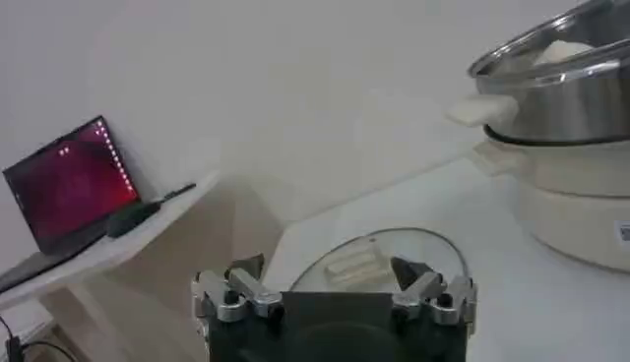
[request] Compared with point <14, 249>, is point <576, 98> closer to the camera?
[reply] Yes.
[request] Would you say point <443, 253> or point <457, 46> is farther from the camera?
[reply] My answer is point <457, 46>.
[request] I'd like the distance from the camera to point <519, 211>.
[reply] Approximately 0.395 m.
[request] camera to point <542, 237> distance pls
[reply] 0.357 m, roughly.
